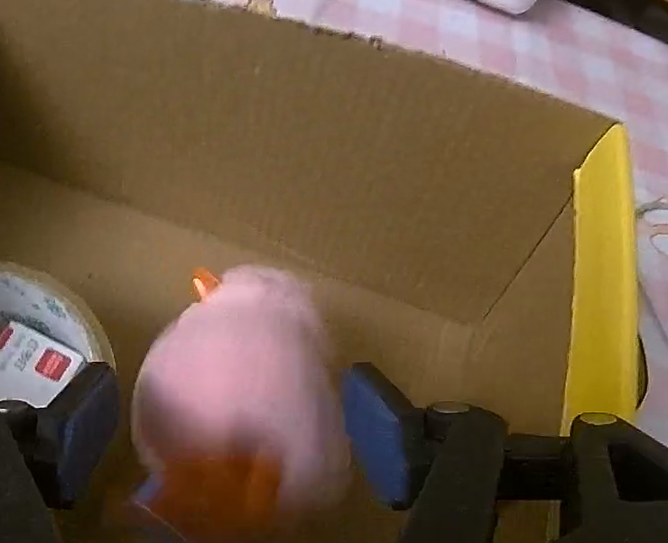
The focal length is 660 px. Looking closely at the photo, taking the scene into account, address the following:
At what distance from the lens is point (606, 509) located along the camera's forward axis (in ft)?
0.229

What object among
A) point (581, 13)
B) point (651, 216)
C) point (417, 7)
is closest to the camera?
point (651, 216)

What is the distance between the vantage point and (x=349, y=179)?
23.0 cm

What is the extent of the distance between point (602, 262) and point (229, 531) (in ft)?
0.373

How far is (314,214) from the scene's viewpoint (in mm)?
248

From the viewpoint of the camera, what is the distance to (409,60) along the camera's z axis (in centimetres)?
19.0

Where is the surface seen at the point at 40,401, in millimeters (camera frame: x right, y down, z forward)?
(-95, 45, 206)

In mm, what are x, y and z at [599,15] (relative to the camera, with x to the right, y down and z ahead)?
(215, -192, 474)

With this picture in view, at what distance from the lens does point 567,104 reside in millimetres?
189

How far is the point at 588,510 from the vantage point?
0.070 m

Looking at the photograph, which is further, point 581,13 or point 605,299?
point 581,13

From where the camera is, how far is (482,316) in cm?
26.6

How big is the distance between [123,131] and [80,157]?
1.19 inches

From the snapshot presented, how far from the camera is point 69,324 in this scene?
0.680ft

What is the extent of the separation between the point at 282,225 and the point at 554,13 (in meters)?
0.319

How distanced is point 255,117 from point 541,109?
92 mm

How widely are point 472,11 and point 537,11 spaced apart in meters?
0.061

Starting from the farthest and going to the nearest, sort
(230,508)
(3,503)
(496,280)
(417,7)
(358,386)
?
(417,7) → (496,280) → (230,508) → (358,386) → (3,503)

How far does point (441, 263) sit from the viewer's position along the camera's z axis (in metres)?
0.250

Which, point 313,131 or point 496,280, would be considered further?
point 496,280

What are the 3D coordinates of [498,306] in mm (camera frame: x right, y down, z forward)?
(62, 14, 251)

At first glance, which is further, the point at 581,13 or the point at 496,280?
the point at 581,13

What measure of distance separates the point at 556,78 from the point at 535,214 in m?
0.226
